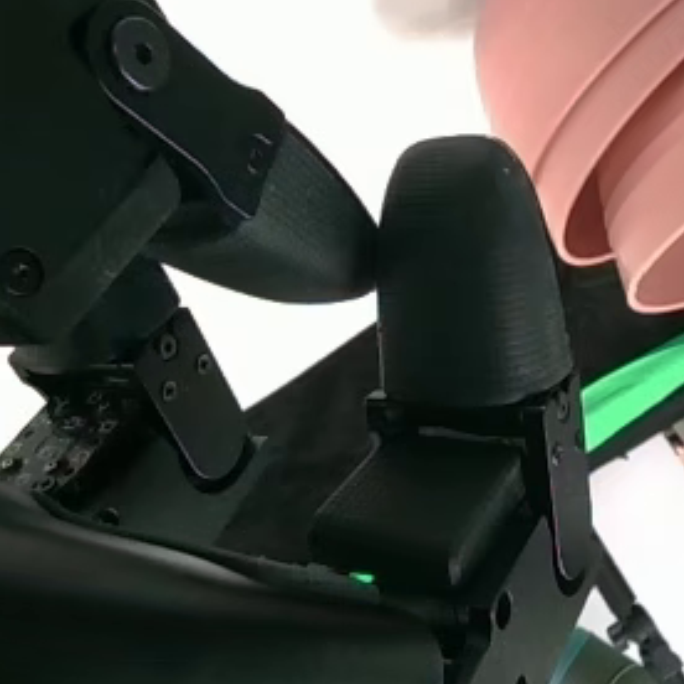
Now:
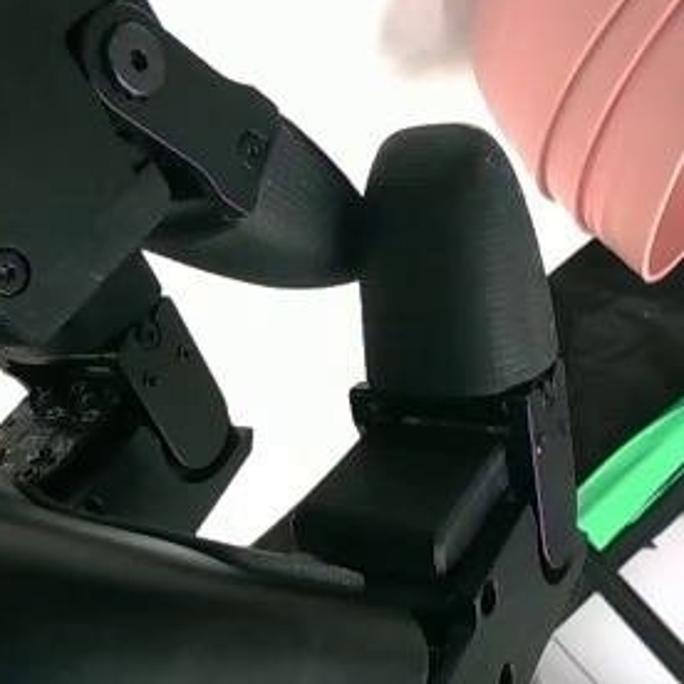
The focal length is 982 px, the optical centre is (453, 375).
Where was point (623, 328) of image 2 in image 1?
hidden
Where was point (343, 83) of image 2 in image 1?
[347, 39]
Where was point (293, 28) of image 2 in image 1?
out of view
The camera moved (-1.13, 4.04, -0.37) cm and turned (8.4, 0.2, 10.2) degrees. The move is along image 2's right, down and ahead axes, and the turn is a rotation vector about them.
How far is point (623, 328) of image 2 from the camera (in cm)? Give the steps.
In image 1: hidden, so can't triangulate
Estimated depth ≈ 91.3 cm
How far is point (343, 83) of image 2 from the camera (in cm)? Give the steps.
In image 1: (347, 39)
Lens distortion: small
With the camera's turn undone = (347, 39) rotated by (-8.4, -0.2, -10.2) degrees = (304, 215)
Disparity in y = 215 - 83 = 132 px
Pixels from centre = 215 - 375 = -160 px
Depth = (focal length · move down - pixels from centre · move ahead) / disparity = (982 · 4.04 - (-160) · (-0.37)) / 132 = (3967.28 - 59.2) / 132 = 3908.08 / 132 = 29.6 cm
